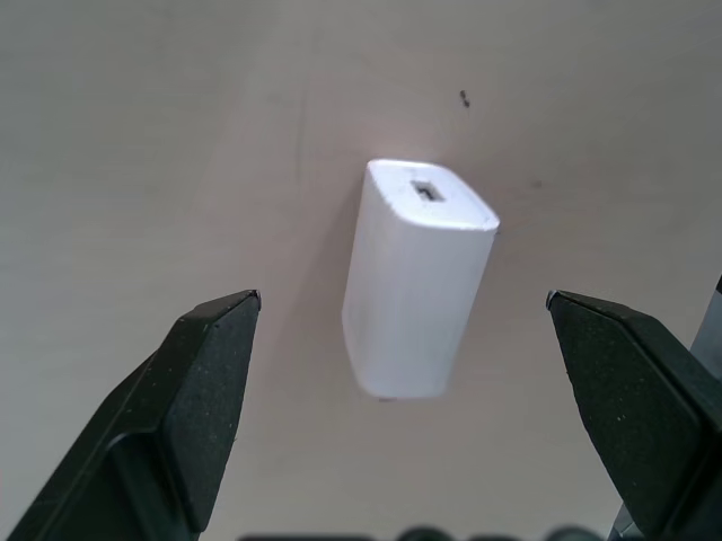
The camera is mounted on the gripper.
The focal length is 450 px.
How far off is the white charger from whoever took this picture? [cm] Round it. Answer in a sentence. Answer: The range from the camera to the white charger is 10 centimetres.
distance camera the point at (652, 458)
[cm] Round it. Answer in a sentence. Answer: The point at (652, 458) is at a depth of 7 centimetres.
